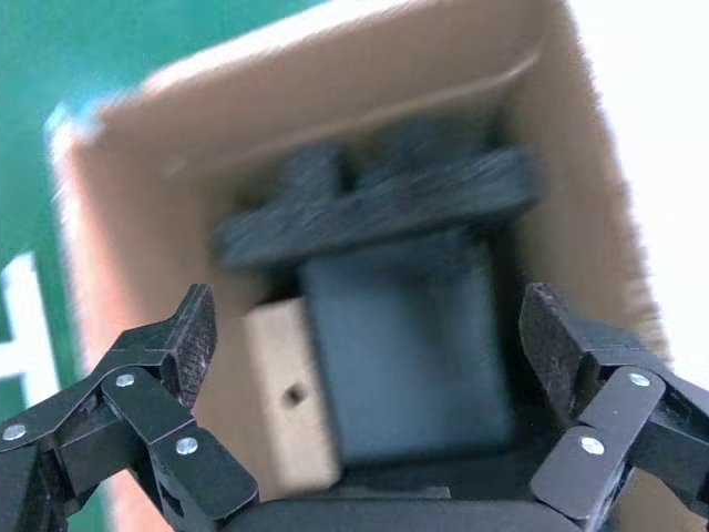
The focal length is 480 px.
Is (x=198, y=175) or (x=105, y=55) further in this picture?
(x=105, y=55)

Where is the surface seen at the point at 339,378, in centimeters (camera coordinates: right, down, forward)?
(-1.5, 11.0, 47.0)

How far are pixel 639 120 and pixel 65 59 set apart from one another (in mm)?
787

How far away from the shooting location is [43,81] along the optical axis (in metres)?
0.74

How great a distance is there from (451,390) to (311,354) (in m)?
0.14

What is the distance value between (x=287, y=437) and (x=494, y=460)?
0.20 metres

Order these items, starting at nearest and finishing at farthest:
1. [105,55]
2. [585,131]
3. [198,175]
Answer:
[585,131] → [198,175] → [105,55]

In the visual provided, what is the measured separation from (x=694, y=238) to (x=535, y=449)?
0.23m

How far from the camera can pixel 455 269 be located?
0.45 m

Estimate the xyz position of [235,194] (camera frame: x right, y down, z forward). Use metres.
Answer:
(-0.104, -0.062, 0.414)

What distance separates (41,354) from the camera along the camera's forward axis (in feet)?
2.71

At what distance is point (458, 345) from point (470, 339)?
0.041ft

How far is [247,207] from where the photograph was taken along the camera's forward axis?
1.416 feet

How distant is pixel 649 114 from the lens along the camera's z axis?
387mm

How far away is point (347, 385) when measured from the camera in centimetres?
47.0

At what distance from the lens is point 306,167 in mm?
379

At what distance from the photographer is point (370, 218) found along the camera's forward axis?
0.37 meters

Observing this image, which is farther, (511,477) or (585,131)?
(511,477)

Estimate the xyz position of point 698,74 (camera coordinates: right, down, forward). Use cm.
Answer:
(26.1, -14.5, 37.9)

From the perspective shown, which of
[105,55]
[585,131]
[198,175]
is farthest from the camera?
[105,55]

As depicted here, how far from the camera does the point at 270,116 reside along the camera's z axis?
1.088ft

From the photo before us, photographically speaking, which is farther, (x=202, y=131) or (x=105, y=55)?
(x=105, y=55)

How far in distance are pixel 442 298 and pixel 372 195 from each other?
140 mm
